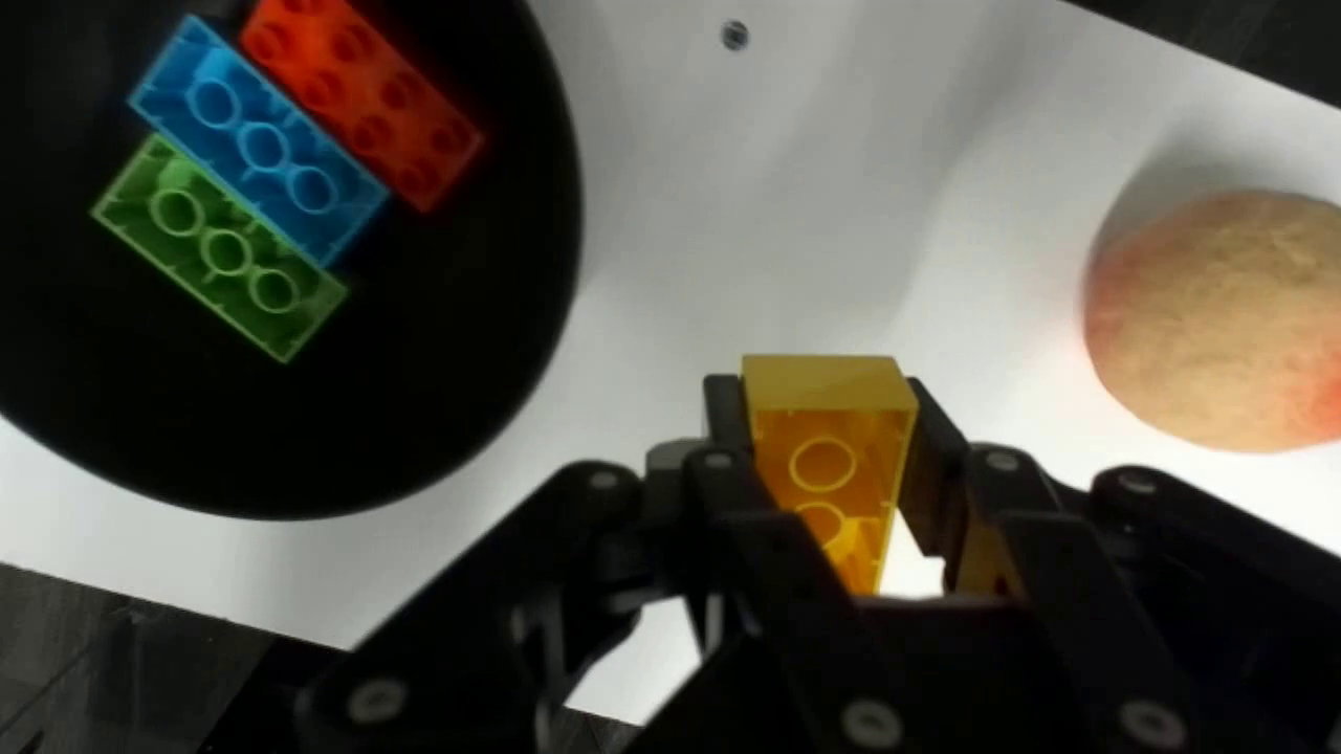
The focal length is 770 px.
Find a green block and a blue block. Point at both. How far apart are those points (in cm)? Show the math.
Green block: pixel (165, 207), depth ≈ 21.4 cm
Blue block: pixel (206, 101), depth ≈ 20.5 cm
Difference across the image ≈ 3.1 cm
Depth difference = 21.4 - 20.5 = 0.9 cm
Total distance = √(difference across the image² + depth difference²) = √(3.1² + 0.9²) = 3.2 cm
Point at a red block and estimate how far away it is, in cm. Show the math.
Pixel: (332, 61)
Opposite edges: (325, 127), (397, 51)
Size in pixels = √((397 - 325)² + (127 - 51)²) = 105 px
True size ≈ 2.9 cm
Distance = focal length × true size / size in pixels = 770 × 2.9 / 105 = 21.3 cm
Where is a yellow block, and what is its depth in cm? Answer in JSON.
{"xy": [831, 404], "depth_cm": 14.1}
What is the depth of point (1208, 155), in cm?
24.0
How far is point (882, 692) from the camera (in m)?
0.07
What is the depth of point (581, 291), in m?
0.25
